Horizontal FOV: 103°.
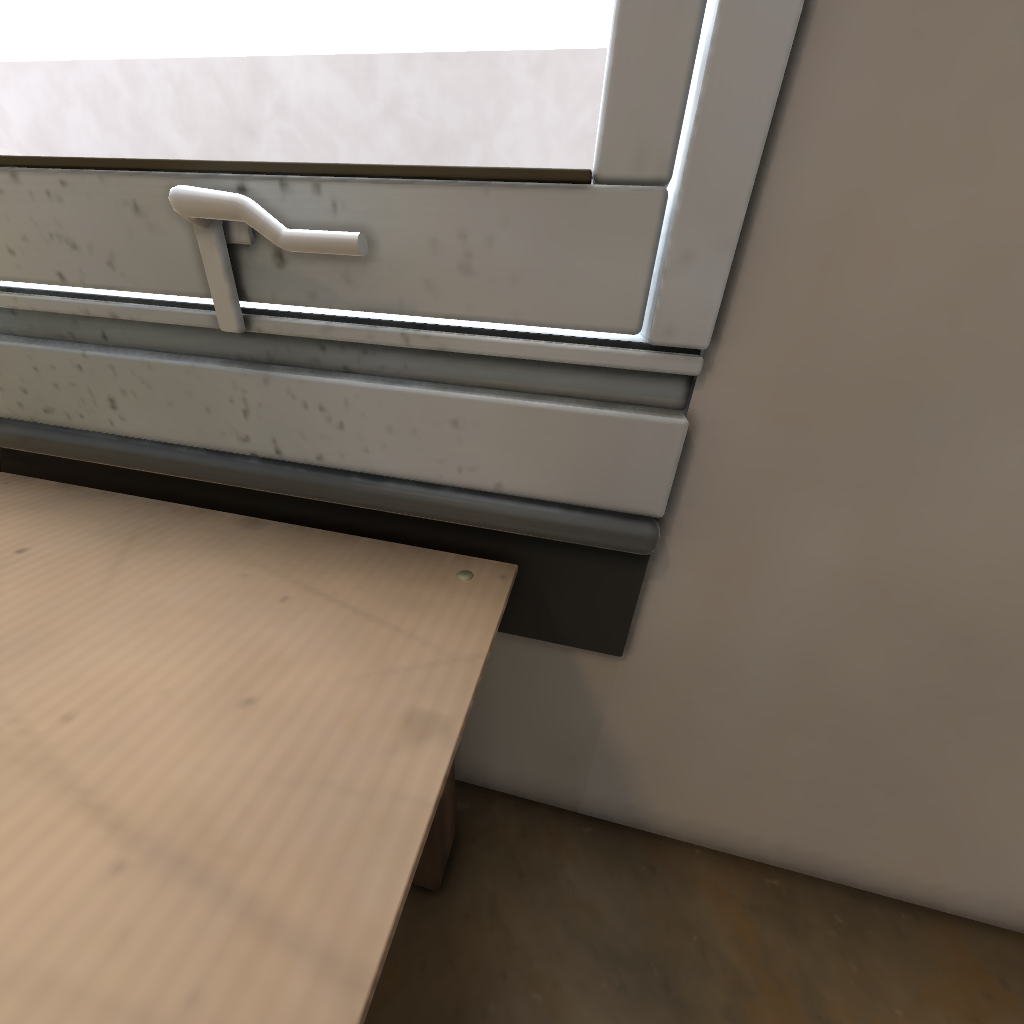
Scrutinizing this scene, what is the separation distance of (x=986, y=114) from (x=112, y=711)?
345 millimetres

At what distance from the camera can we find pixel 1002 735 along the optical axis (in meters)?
0.23

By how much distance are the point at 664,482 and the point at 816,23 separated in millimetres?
158

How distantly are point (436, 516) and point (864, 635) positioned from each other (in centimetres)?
24.4

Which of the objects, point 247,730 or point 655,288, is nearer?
point 247,730

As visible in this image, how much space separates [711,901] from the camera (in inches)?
12.19

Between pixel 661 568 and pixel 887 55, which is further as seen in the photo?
pixel 661 568

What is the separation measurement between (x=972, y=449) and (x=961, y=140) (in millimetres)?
114

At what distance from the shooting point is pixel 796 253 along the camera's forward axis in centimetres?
15.5

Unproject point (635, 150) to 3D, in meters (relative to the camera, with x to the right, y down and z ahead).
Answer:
(0.045, -0.133, 0.148)

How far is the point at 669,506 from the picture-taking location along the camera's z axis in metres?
0.21

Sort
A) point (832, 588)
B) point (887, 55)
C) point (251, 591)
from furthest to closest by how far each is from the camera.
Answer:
point (832, 588) → point (251, 591) → point (887, 55)

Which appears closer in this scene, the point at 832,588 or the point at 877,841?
the point at 832,588

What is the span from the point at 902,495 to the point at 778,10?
0.612 ft

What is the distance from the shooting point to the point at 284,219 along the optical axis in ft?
0.60

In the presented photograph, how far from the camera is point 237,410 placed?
0.743 ft

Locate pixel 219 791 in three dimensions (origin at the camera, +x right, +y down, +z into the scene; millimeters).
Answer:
(-83, 80, 115)

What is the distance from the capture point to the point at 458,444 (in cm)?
20.7

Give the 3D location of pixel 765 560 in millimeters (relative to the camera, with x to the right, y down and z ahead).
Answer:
(134, 26, 214)

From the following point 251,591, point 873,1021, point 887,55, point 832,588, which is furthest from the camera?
point 873,1021

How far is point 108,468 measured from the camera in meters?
0.28

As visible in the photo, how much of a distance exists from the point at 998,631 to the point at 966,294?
17.1 cm

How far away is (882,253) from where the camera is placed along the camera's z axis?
14.9 centimetres
